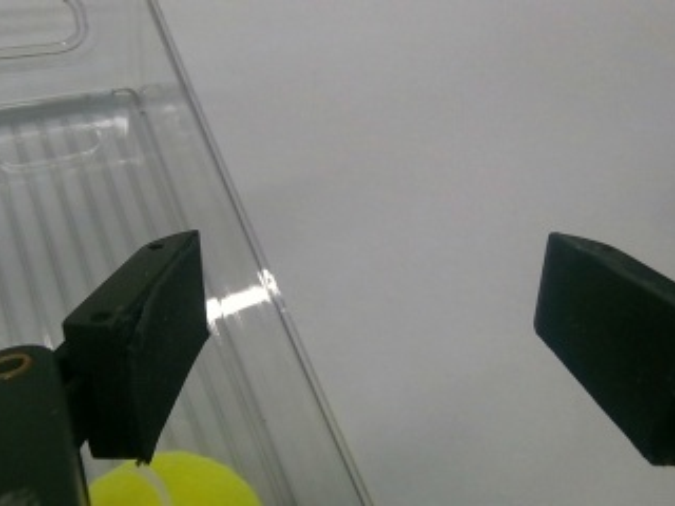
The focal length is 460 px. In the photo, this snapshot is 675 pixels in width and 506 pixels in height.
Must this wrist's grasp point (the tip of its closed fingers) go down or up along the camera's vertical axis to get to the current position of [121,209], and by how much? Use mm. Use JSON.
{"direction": "up", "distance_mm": 22}

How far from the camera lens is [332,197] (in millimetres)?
245

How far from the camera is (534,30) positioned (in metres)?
0.36

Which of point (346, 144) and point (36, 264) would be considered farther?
point (346, 144)

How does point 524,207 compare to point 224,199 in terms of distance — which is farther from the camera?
point 524,207

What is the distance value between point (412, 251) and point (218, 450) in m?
0.14

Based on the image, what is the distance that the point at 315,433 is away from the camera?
19.6 centimetres

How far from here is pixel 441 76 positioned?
30.7 cm

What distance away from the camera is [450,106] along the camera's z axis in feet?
0.98

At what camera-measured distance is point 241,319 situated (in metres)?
0.20

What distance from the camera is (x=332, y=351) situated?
0.21 metres

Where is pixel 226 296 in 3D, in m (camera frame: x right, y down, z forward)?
(-0.051, 0.020, 0.207)

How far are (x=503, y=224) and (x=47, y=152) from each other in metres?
0.24

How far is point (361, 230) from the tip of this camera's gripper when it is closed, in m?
0.13

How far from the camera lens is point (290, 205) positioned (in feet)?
0.77

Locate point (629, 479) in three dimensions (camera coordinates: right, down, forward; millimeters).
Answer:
(149, 116, 235)

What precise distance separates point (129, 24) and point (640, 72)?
0.39 meters

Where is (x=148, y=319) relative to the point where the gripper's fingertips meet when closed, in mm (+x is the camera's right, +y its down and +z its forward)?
(-36, 8, -42)

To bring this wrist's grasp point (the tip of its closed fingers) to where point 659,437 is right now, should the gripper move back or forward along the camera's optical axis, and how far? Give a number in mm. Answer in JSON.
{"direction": "back", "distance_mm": 40}

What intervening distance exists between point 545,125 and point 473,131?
63 mm

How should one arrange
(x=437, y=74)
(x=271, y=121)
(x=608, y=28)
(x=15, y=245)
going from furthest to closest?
1. (x=608, y=28)
2. (x=437, y=74)
3. (x=271, y=121)
4. (x=15, y=245)

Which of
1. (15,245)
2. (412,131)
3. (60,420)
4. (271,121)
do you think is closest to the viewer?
(60,420)

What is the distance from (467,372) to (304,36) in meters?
0.22

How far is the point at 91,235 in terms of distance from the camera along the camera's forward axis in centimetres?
19.7

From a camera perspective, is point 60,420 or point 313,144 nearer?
point 60,420

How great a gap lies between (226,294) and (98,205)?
7.0 centimetres

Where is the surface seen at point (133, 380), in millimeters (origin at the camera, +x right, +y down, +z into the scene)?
(-30, 19, 66)
